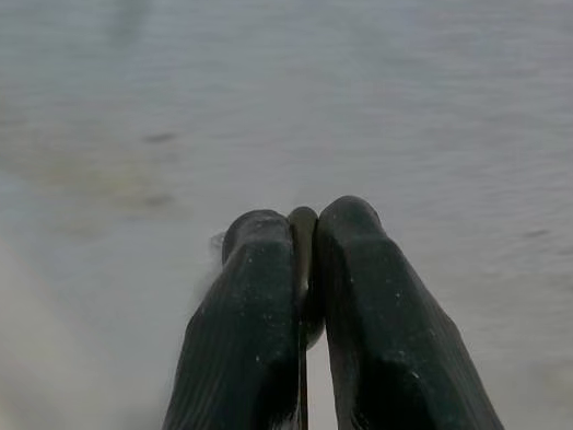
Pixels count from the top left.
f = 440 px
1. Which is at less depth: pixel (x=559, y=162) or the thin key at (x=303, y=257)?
The thin key at (x=303, y=257)
